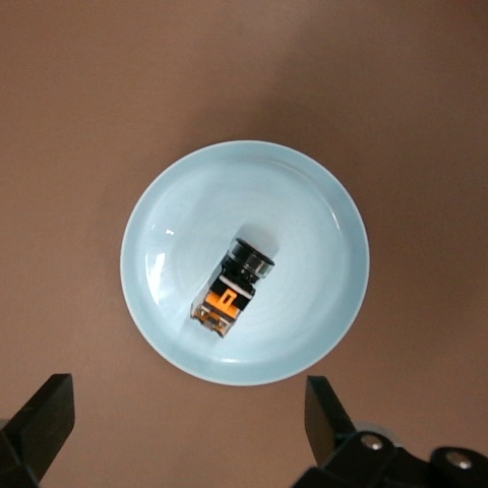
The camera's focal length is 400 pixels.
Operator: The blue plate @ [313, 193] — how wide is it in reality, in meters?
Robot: 0.186
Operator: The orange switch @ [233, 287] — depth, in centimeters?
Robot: 27.4
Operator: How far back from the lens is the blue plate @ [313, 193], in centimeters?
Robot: 29.4
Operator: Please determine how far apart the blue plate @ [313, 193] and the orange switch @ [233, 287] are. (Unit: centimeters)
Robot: 9.3
